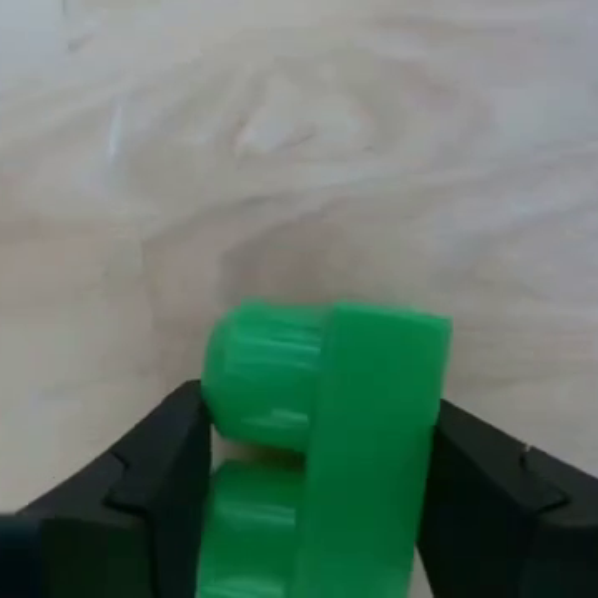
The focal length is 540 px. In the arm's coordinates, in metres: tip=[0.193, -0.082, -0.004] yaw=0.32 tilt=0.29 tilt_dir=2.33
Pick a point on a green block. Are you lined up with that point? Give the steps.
Green block: pixel (326, 434)
Spot straight below the gripper: (295, 398)
Gap right in the picture ≈ 0.005 m
Gap up in the picture ≈ -0.001 m
Picture right, in the arm's axes = (cos(yaw), sin(yaw)) = (cos(0.32), sin(0.32)) = (0.949, 0.315)
Picture up, in the arm's axes = (-sin(yaw), cos(yaw)) = (-0.315, 0.949)
Move = gap right * picture right + gap up * picture up = 0.005 * (0.949, 0.315) + (-0.001) * (-0.315, 0.949) = (0.005, 0.001) m
Target = tip + move = (0.193, -0.082) + (0.005, 0.001) = (0.198, -0.081) m
Distance to move = sqrt(0.005^2 + 0.001^2) = 0.005 m
Lined up (within 0.02 m)? 0.005 < 0.02, so yes
